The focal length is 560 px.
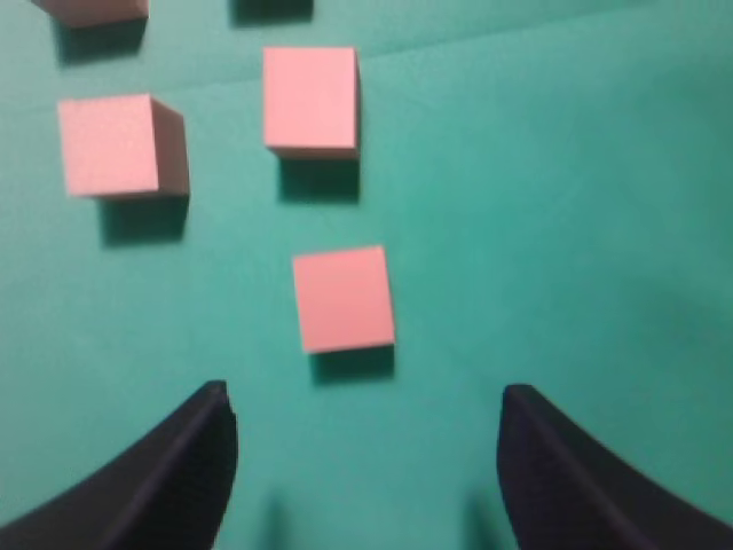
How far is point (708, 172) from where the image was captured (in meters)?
0.207

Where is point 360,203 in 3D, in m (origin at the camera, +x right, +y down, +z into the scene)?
(-0.003, -0.019, 0.206)

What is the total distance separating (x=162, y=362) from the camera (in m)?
0.211

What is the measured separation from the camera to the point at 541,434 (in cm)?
9.4

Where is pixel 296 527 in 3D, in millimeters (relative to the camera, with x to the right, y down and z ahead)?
(-27, 102, 212)

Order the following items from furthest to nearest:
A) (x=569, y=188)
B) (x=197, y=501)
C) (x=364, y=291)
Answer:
1. (x=569, y=188)
2. (x=364, y=291)
3. (x=197, y=501)

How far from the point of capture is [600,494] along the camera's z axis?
0.077 metres

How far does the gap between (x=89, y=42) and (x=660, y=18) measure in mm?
205

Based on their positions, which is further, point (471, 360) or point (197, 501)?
point (471, 360)

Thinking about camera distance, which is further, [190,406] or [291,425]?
[291,425]

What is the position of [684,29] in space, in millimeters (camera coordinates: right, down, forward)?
(112, -80, 201)

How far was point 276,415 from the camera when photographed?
0.210 m

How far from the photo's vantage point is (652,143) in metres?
0.206

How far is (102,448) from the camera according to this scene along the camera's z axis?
21.3 cm

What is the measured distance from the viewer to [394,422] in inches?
8.24

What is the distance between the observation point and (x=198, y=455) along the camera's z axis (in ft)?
0.312

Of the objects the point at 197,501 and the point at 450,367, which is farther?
the point at 450,367

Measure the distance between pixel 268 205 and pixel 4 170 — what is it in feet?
0.323

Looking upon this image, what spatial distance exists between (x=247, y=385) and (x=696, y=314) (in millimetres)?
168

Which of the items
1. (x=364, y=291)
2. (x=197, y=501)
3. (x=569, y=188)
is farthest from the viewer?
(x=569, y=188)

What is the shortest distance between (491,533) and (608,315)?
9.1cm

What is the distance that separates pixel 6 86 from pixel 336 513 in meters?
0.199
